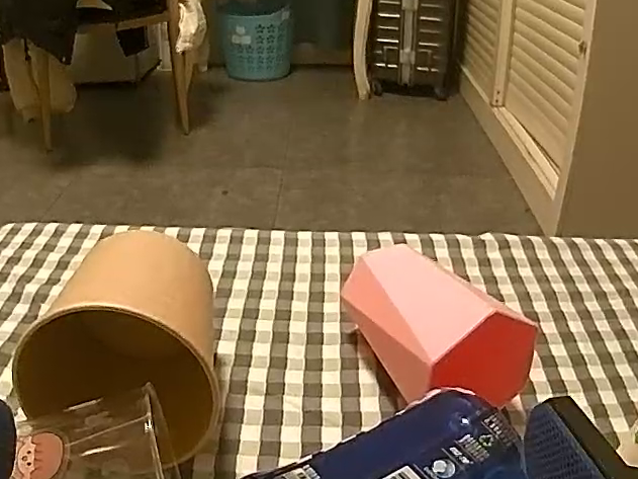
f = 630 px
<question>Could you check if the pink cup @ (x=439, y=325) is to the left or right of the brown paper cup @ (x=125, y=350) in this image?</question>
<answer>right</answer>
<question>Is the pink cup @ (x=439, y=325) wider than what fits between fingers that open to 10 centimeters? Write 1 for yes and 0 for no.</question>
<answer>0</answer>
